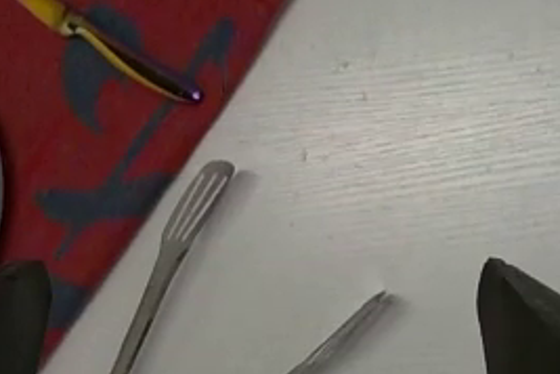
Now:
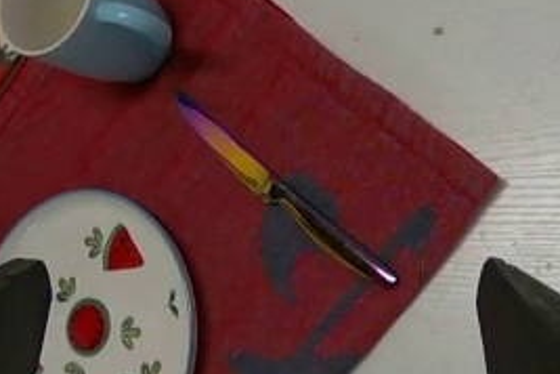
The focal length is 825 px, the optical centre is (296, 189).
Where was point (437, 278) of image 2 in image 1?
[240, 89]
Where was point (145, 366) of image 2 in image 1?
out of view
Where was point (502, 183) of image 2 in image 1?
out of view
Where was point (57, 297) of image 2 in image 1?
out of view
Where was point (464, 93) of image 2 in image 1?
out of view
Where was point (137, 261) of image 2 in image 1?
out of view
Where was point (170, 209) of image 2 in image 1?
out of view
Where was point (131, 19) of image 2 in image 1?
out of view
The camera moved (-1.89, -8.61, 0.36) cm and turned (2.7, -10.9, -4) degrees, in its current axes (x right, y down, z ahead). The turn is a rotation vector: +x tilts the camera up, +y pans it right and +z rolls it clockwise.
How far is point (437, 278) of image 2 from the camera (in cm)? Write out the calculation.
In image 1: (240, 89)
Lens distortion: small
Without the rotation = (240, 89) rotated by (-2.7, 10.9, 4) degrees = (403, 130)
Disparity in y = 130 − 278 = -148 px
Pixels from centre = 130 − 189 = -59 px
Depth = (focal length × move down − pixels from centre × move ahead) / disparity = (825 × (-8.61) − (-59) × 0.36) / (-148) = (-7103.25 − (-21.24)) / (-148) = -7082.01 / (-148) = 47.9 cm
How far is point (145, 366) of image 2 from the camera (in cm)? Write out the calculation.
In image 1: out of view, so can't triangulate
Depth by eye ≈ 55.5 cm
